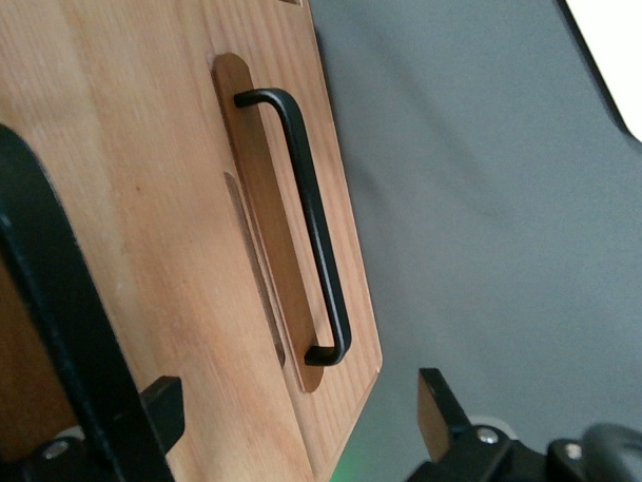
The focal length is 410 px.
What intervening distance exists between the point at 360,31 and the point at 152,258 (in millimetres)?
241

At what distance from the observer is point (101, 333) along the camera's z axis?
8.0 cm

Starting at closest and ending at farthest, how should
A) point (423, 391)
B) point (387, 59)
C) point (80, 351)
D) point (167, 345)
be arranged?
point (80, 351) → point (423, 391) → point (167, 345) → point (387, 59)

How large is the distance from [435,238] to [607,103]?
0.479ft

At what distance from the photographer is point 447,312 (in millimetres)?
355

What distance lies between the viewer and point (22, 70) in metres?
0.114

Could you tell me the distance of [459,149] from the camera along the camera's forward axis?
30.2 centimetres

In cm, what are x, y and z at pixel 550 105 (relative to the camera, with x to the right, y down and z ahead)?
(15.3, -9.0, 26.8)

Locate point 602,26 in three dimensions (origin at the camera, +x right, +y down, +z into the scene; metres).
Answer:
(0.168, -0.128, 0.240)

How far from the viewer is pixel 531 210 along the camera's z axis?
0.971ft

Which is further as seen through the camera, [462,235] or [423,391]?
[462,235]

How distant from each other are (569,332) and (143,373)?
31.0 centimetres

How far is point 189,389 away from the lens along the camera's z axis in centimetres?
16.3

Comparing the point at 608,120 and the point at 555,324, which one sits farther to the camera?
the point at 555,324

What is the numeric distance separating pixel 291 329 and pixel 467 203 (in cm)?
17.1

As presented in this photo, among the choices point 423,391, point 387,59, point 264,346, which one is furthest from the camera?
point 387,59

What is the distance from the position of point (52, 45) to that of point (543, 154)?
0.932 ft

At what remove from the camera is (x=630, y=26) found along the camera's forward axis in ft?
0.773

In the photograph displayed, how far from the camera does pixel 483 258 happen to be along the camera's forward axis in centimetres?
32.4

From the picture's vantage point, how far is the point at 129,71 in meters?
0.147

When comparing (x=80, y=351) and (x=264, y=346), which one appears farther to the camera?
(x=264, y=346)

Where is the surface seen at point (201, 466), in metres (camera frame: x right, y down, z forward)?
(-0.049, 0.093, 0.166)

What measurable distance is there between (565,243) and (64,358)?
0.316 meters
